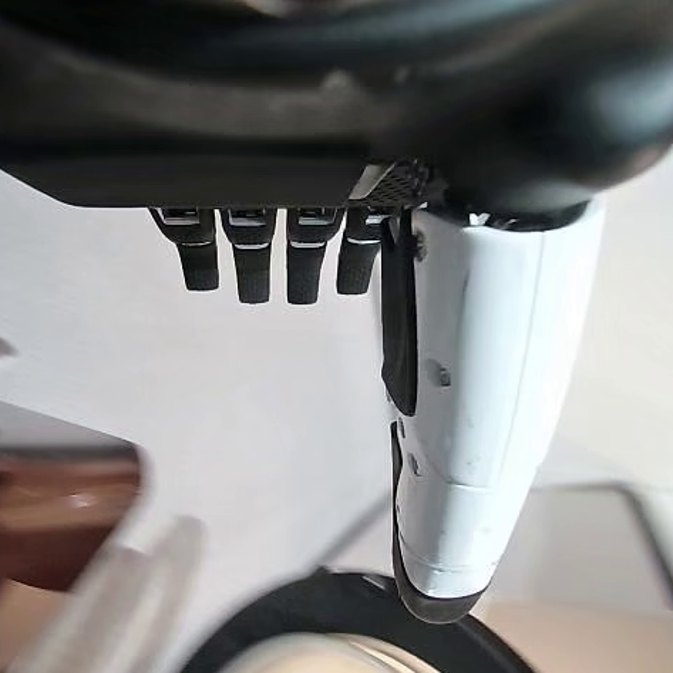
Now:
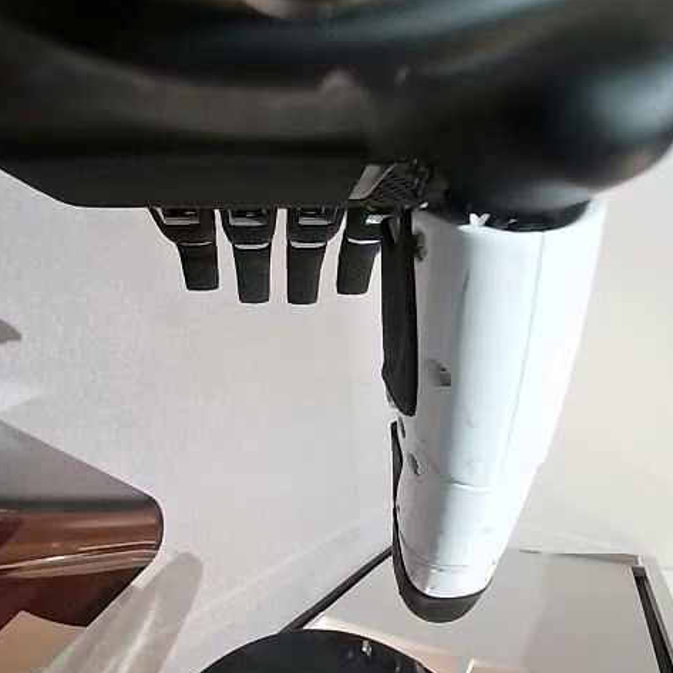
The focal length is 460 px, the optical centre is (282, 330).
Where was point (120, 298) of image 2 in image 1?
[91, 259]
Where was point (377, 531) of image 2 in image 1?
[377, 483]
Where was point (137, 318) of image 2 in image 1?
[111, 280]
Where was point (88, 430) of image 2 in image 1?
[72, 399]
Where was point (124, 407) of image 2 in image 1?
[107, 373]
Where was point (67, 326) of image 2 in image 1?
[37, 291]
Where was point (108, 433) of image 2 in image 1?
[93, 400]
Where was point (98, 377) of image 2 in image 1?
[76, 344]
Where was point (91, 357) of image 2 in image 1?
[66, 323]
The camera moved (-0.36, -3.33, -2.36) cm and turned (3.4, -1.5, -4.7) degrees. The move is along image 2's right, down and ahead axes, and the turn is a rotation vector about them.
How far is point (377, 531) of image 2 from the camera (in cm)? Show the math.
In image 1: (377, 483)
Lens distortion: small
Without the rotation = (377, 483) rotated by (-3.4, 1.5, 4.7) degrees = (378, 523)
Disparity in y = 523 - 531 = -8 px, too small to triangulate
Estimated depth ~ 132.9 cm
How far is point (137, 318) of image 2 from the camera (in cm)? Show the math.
In image 1: (111, 280)
Lens distortion: small
Without the rotation = (111, 280) rotated by (-3.4, 1.5, 4.7) degrees = (129, 295)
Disparity in y = 295 - 318 = -23 px
Pixels from centre = 295 - 330 = -35 px
Depth = (focal length * move down - pixels from centre * move ahead) / disparity = (460 * (-3.33) - (-35) * (-2.36)) / (-23) = (-1531.8 - 82.6) / (-23) = -1614.4 / (-23) = 70.2 cm
